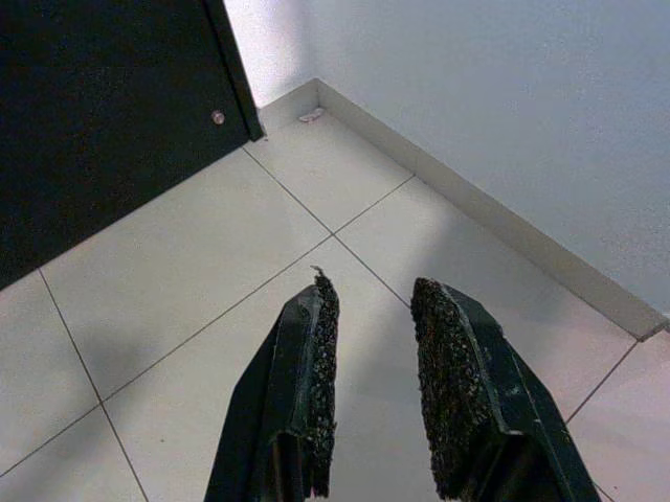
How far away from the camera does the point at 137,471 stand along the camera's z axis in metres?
0.747

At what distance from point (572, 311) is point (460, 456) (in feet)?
2.908

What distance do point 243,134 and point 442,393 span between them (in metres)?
1.138

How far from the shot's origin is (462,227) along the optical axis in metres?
0.957

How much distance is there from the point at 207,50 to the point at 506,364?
101.6 cm

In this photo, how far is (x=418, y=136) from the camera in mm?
962

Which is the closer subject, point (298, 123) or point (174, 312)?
point (174, 312)

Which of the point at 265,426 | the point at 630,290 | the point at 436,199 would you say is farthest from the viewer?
the point at 436,199

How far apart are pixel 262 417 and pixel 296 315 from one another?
0.99 inches

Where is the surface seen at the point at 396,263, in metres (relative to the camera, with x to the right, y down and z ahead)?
(0.124, 0.053, 0.921)

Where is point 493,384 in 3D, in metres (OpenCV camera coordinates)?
(0.026, 0.025, 0.070)

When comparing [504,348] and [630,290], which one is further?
[630,290]

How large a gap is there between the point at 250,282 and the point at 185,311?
0.494 feet

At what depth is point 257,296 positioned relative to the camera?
907 mm

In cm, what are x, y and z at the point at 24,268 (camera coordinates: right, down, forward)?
(-74.3, 7.2, 97.9)

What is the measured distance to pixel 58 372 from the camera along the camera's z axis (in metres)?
0.855

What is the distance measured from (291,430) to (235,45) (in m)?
1.028

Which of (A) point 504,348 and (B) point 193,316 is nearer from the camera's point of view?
(A) point 504,348

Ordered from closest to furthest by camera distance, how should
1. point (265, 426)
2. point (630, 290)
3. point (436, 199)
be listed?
point (265, 426)
point (630, 290)
point (436, 199)

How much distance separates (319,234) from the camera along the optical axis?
0.982 meters

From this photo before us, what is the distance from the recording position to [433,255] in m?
0.922

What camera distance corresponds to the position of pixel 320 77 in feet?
3.741

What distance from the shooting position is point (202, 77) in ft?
3.158
